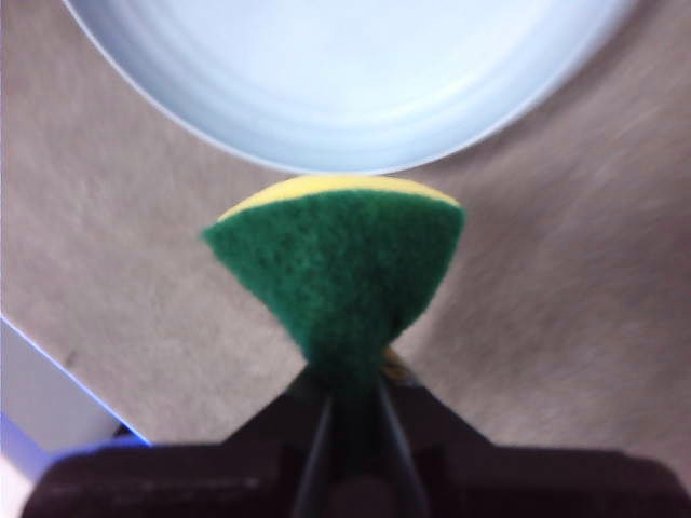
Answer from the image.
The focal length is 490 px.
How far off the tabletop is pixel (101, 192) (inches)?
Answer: Its height is 0.0 in.
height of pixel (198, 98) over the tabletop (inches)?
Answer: Its height is 0.7 in.
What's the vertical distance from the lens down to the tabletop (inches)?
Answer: The camera is at 8.9 in.
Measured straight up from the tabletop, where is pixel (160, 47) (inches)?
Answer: It's 0.9 in up.
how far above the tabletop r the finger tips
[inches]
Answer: I'd estimate 3.6 in.
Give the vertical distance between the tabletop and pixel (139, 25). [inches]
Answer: It's 1.0 in up.
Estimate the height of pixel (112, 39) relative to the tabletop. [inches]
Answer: It's 1.0 in up.
